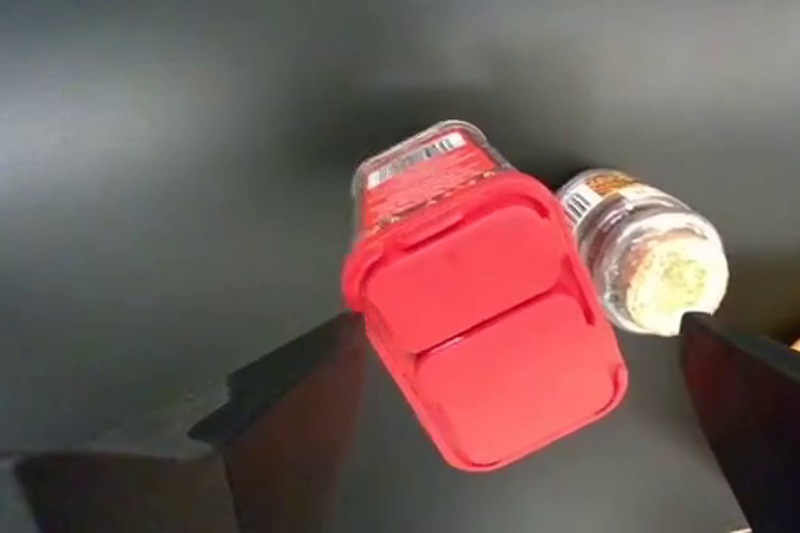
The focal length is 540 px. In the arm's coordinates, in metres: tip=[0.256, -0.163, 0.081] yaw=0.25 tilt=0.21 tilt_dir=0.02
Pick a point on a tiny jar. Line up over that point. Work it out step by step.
Tiny jar: pixel (646, 251)
Going straight down, the gripper lands at: (521, 324)
Gap right in the image ≈ 0.042 m
Gap up in the image ≈ 0.002 m
Image right, in the arm's axes = (cos(yaw), sin(yaw)) = (cos(0.25), sin(0.25)) = (0.969, 0.247)
Image up, in the arm's axes = (-sin(yaw), cos(yaw)) = (-0.247, 0.969)
Move = gap right × image right + gap up × image up = 0.042 × (0.969, 0.247) + 0.002 × (-0.247, 0.969) = (0.040, 0.012) m
New position = tip + move = (0.256, -0.163) + (0.040, 0.012) = (0.296, -0.151) m
Length of the move = √(0.040² + 0.012²) = 0.042 m
Lined up already (within 0.02 m)? 0.042 ≥ 0.02, so no
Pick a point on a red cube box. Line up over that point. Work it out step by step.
Red cube box: pixel (480, 326)
Going straight down, the gripper lands at: (521, 324)
Gap right in the image ≈ -0.008 m
Gap up in the image ≈ 0.000 m
Image right, in the arm's axes = (cos(yaw), sin(yaw)) = (cos(0.25), sin(0.25)) = (0.969, 0.247)
Image up, in the arm's axes = (-sin(yaw), cos(yaw)) = (-0.247, 0.969)
Move = gap right × image right + gap up × image up = -0.008 × (0.969, 0.247) + 0.000 × (-0.247, 0.969) = (-0.008, -0.002) m
New position = tip + move = (0.256, -0.163) + (-0.008, -0.002) = (0.248, -0.165) m
Length of the move = √((-0.008)² + (-0.002)²) = 0.008 m
Lined up already (within 0.02 m)? 0.008 < 0.02, so yes
